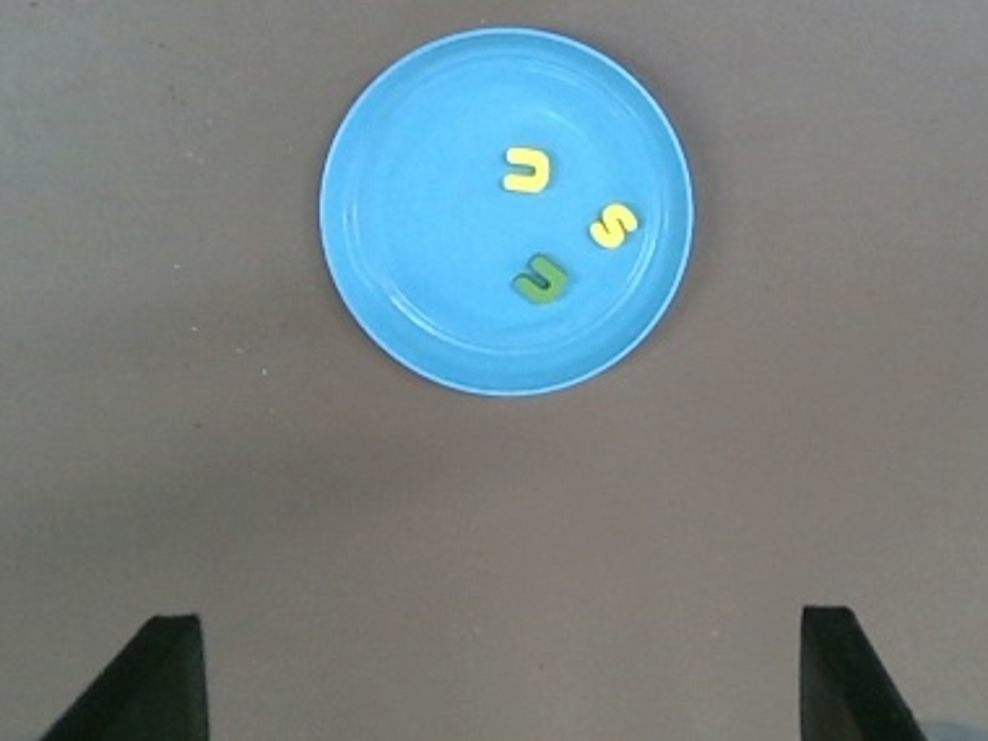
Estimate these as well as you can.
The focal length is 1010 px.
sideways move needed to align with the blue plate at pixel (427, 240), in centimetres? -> 7.0 centimetres left
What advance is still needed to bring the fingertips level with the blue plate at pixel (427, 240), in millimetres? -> around 394 millimetres
